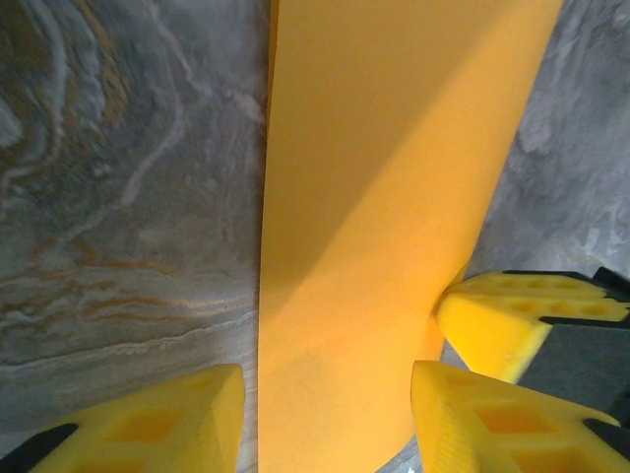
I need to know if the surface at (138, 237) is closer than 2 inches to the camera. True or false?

False.

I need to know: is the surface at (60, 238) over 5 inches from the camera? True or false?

False.

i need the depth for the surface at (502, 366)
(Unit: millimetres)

136 millimetres.

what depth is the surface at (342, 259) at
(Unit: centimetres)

11.1 centimetres.

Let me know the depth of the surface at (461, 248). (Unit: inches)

6.0 inches.

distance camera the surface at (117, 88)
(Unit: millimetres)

61 millimetres.

